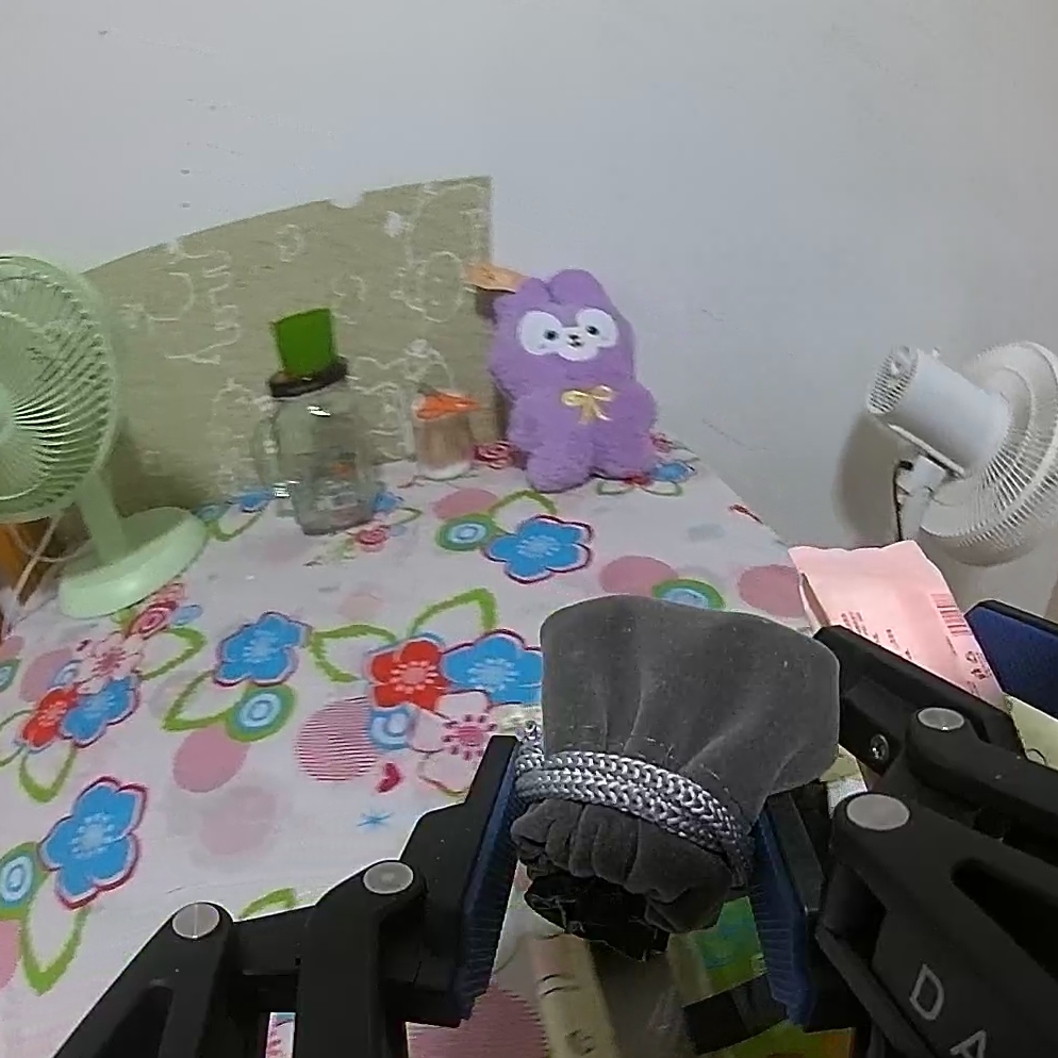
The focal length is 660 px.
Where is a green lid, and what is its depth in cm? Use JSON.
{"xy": [300, 335], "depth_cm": 44.7}
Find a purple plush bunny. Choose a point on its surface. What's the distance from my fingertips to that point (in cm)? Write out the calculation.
Where the fingertips would meet: at (623, 758), depth ≈ 13.1 cm
Purple plush bunny: at (561, 360), depth ≈ 55.0 cm
Ahead = object depth − fingertip depth = 55.0 − 13.1 = 41.9 cm
Right of the fingertips ≈ -5.5 cm
Down from the fingertips ≈ -23.4 cm
Total distance = √(ahead² + right² + down²) = √(41.9² + (-5.5)² + (-23.4)²) = 48.3 cm
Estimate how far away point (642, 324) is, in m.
0.67
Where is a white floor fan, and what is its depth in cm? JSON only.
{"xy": [998, 436], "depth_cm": 64.8}
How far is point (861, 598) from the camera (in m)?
0.14
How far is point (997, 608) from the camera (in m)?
0.13
